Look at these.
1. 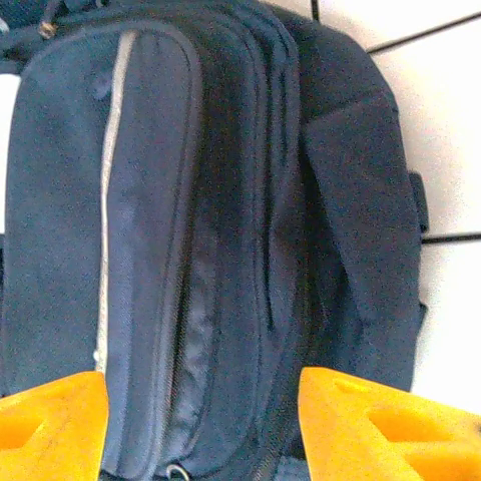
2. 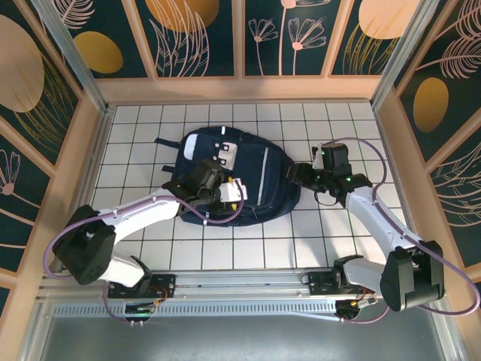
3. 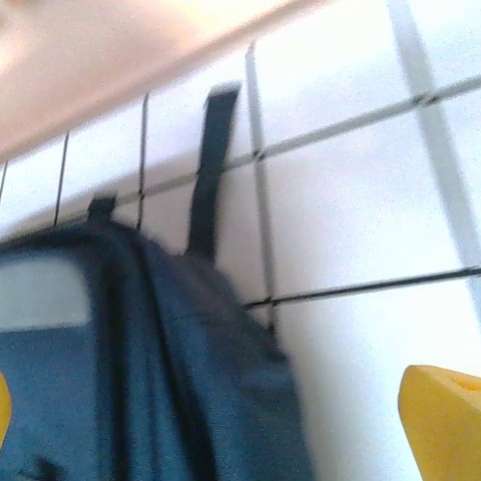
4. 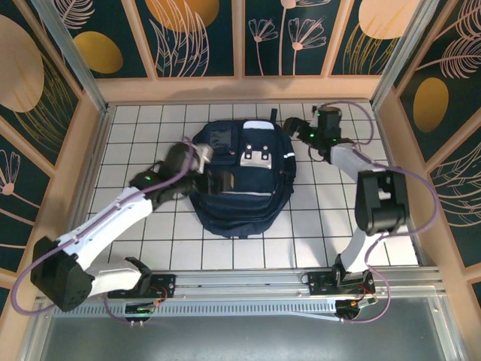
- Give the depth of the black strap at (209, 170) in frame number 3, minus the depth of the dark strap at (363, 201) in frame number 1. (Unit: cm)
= 12.0
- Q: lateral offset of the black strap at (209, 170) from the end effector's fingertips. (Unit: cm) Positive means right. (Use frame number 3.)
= 1.0
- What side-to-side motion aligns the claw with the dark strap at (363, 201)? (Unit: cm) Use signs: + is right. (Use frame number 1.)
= 6.8
